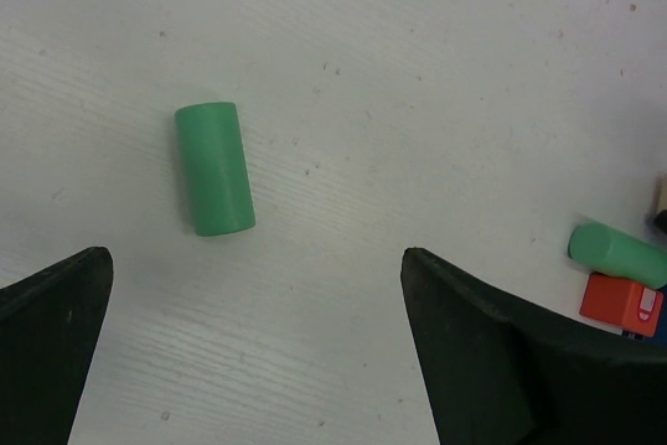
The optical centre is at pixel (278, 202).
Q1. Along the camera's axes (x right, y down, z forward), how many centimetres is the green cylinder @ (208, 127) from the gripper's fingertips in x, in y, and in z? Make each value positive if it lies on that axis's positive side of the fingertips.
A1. (-2.3, -5.8, 7.0)

